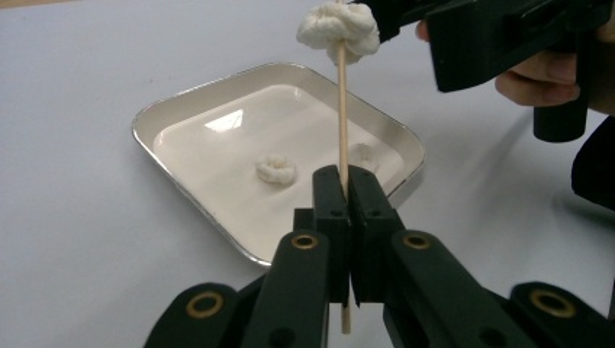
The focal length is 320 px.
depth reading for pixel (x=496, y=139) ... 27.1 centimetres
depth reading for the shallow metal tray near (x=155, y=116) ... 20.4 centimetres
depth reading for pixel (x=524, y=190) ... 23.0 centimetres
